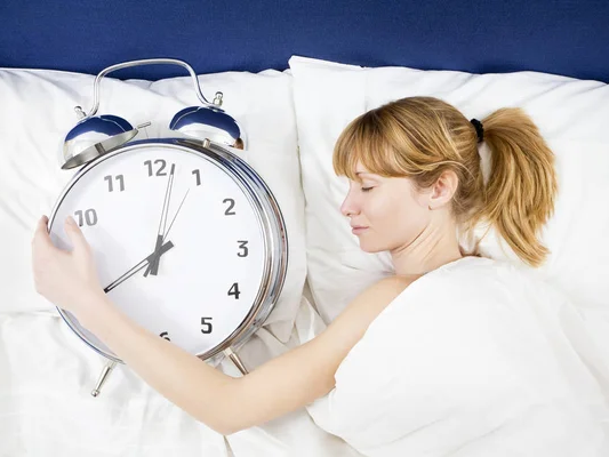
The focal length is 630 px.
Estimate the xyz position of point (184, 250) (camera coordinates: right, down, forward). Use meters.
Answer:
(-0.21, 0.04, 1.09)

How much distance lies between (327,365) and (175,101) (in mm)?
615

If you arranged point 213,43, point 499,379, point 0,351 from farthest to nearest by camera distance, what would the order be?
point 213,43
point 0,351
point 499,379

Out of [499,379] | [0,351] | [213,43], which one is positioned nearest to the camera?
[499,379]

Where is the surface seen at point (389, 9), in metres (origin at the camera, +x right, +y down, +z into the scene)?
(0.18, -0.47, 1.35)

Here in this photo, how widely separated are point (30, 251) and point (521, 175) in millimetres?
954

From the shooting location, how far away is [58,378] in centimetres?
112

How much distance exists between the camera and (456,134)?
115 centimetres

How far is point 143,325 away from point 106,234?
0.56ft

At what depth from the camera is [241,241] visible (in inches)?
43.2

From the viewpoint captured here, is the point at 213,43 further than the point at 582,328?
Yes

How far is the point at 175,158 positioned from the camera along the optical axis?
1106 mm

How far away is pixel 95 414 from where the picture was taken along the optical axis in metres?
1.09

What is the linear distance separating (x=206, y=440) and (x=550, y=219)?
0.77 metres

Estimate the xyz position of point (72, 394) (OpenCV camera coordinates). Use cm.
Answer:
(-41, 29, 110)

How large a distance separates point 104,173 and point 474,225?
2.32ft

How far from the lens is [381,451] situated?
1.04 m

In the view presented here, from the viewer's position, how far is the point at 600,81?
1.41 meters

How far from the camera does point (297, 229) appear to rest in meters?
1.28

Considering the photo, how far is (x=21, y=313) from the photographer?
122 centimetres

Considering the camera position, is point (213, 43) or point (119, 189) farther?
point (213, 43)

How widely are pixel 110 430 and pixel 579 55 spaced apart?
4.03ft

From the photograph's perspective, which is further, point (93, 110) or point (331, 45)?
point (331, 45)
